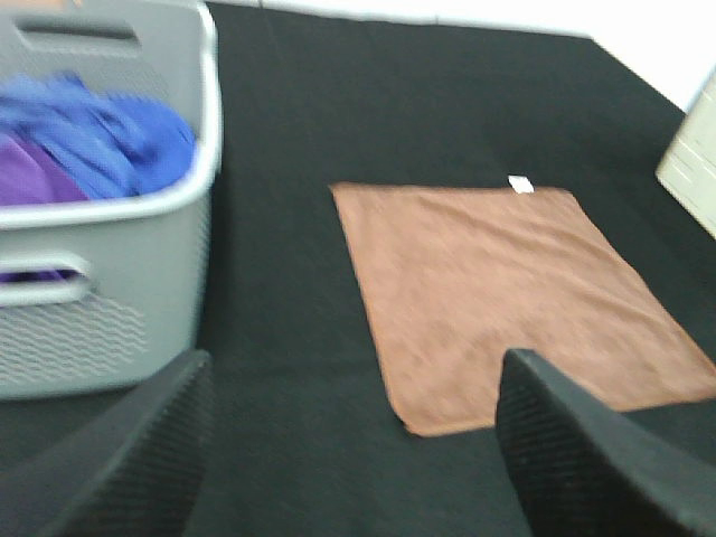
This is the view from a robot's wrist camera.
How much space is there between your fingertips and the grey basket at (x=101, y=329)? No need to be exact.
The Euclidean distance from the gripper fingertips to the grey basket is 0.29 meters.
